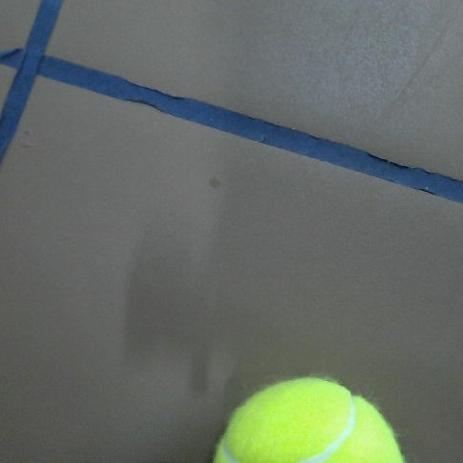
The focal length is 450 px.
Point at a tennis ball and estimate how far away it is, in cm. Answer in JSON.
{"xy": [305, 420], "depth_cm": 14.7}
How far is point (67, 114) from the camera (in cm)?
20.5
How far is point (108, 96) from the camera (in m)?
0.21
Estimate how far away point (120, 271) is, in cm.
20.2
